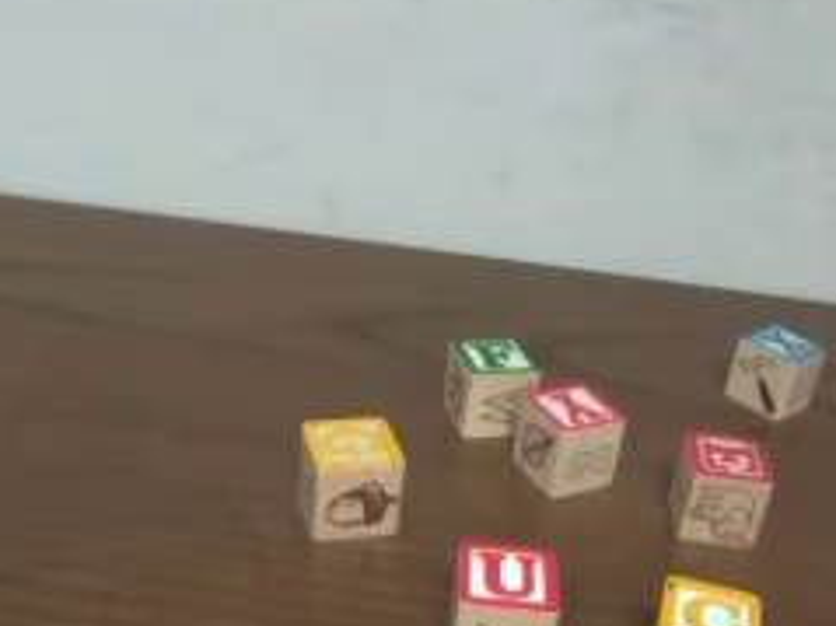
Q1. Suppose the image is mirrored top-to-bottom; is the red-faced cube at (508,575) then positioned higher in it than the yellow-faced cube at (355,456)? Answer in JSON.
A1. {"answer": "yes"}

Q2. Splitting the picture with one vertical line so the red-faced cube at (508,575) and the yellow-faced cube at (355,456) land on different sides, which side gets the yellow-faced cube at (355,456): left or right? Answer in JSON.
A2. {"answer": "left"}

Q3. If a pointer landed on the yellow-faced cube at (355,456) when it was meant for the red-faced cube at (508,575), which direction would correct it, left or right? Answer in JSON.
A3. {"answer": "right"}

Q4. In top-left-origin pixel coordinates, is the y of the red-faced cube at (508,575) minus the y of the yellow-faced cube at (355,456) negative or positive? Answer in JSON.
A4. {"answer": "positive"}

